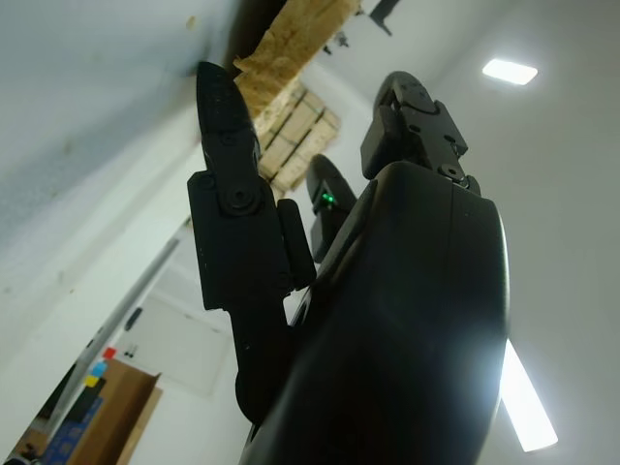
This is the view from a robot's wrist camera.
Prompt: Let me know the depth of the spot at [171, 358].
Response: Maybe 2.65 metres.

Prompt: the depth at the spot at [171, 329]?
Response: The depth is 2.78 metres.

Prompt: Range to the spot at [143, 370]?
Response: About 2.51 metres from the camera.

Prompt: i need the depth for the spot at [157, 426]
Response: 2.36 metres.

